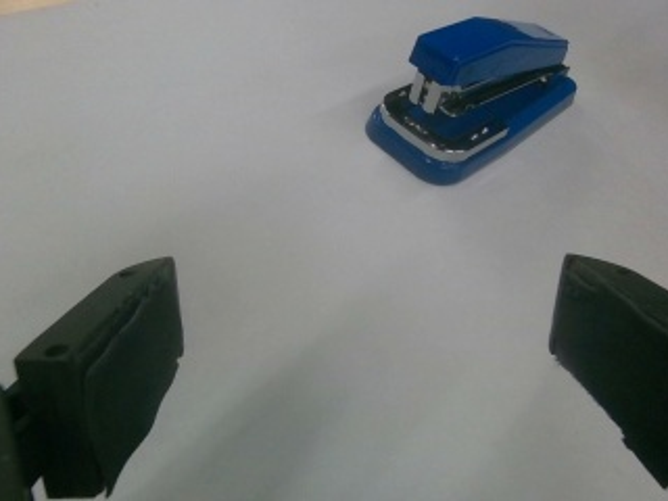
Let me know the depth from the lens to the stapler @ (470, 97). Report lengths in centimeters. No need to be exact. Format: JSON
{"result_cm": 22}

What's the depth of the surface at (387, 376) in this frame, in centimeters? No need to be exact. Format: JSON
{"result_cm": 16}

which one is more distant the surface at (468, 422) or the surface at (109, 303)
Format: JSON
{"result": "surface at (468, 422)"}

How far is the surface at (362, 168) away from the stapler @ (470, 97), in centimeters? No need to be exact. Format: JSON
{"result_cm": 6}

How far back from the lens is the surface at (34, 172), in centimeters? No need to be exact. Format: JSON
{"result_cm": 19}

